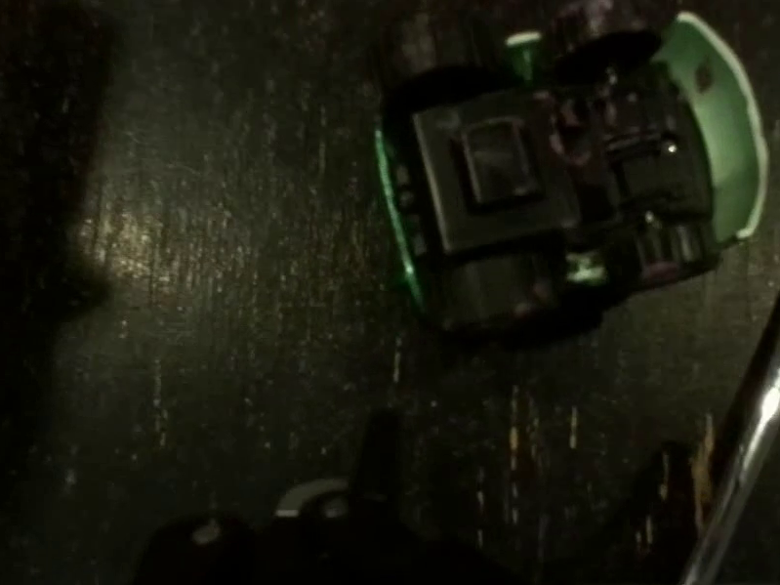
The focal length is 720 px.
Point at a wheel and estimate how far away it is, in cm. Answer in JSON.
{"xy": [442, 63], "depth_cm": 14.9}
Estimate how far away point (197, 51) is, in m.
0.191
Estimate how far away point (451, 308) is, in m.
0.156
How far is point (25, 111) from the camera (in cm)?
18.7
